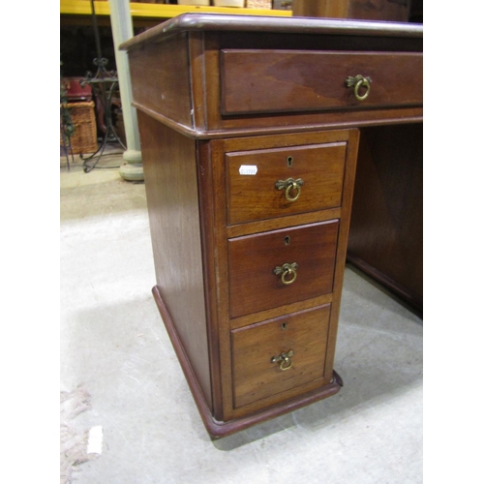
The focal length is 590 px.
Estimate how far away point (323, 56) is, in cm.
109.6
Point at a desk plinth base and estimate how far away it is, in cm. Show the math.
Pixel: (243, 421)
Edge pixels: (158, 309), (299, 408)
Span in pixels = √((299 − 158)² + (408 − 309)²) = 172 px
Actual span ≈ 40.7 cm
Distance = focal length × actual span ÷ span in pixels = 590 × 40.7 ÷ 172 = 139.6 cm
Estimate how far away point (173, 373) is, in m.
1.558
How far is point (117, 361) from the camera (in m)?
1.606
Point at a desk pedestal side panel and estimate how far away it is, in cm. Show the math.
Pixel: (176, 237)
Edge pixels: (156, 121), (208, 406)
Span in pixels = √((208 − 156)² + (406 − 121)²) = 290 px
Actual span ≈ 68.1 cm
Distance = focal length × actual span ÷ span in pixels = 590 × 68.1 ÷ 290 = 138.5 cm
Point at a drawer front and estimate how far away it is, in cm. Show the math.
Pixel: (317, 80)
Edge pixels: (223, 82), (422, 78)
Span in pixels = √((422 − 223)² + (82 − 78)²) = 199 px
Actual span ≈ 37.3 cm
Distance = focal length × actual span ÷ span in pixels = 590 × 37.3 ÷ 199 = 110.6 cm
